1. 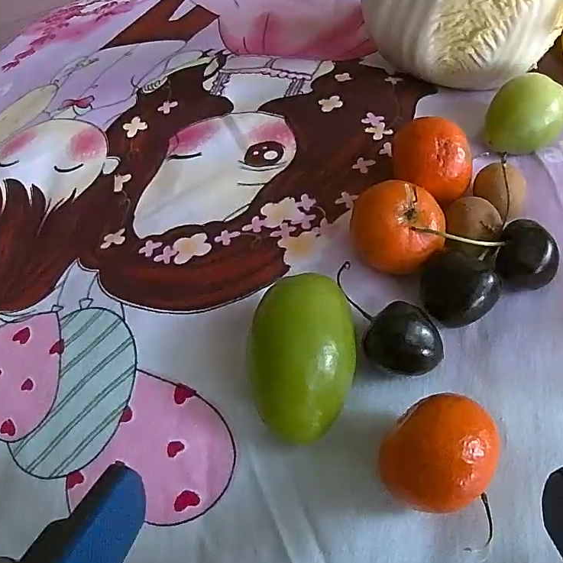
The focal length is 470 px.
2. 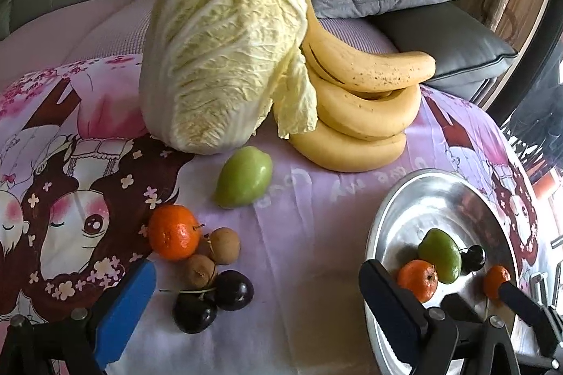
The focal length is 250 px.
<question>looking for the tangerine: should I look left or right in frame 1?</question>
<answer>right</answer>
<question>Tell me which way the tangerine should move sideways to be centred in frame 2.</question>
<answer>right</answer>
